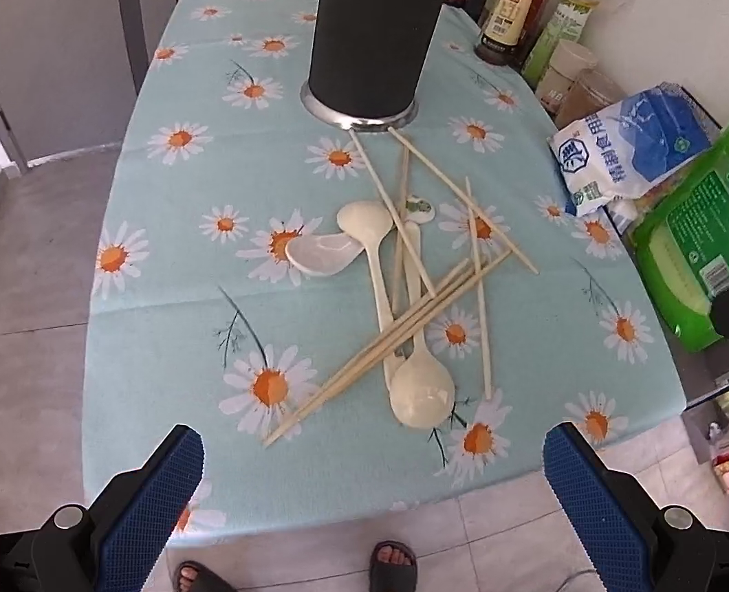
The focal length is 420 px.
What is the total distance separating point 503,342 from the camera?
0.968 feet

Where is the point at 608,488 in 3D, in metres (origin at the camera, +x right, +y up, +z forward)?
(0.053, -0.042, 0.074)

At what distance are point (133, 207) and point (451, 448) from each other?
29.9 centimetres

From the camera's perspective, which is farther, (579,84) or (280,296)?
(579,84)

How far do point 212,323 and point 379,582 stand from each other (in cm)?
94.1

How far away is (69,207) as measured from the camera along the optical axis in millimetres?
1306

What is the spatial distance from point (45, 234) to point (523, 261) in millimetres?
1608

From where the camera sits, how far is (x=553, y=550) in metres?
1.014

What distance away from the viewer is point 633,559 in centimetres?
5.8

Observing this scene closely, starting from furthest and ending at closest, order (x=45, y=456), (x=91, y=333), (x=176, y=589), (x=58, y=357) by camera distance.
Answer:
(x=58, y=357) → (x=45, y=456) → (x=176, y=589) → (x=91, y=333)

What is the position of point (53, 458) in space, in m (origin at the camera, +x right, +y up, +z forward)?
(-0.898, -0.454, 0.911)

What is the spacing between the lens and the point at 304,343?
0.271m

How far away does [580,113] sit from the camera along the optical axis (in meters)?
0.401

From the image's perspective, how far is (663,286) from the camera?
0.331 meters

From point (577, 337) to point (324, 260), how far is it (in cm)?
20.5

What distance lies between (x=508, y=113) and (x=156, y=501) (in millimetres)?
494

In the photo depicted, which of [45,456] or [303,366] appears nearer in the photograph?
[303,366]

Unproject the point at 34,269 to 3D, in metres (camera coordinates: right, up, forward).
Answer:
(-1.171, 0.104, 1.169)

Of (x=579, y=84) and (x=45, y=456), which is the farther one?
(x=45, y=456)

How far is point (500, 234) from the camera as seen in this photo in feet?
1.131

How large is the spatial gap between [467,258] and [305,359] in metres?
0.149

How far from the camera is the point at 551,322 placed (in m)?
0.310

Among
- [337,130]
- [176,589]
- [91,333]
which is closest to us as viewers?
[91,333]
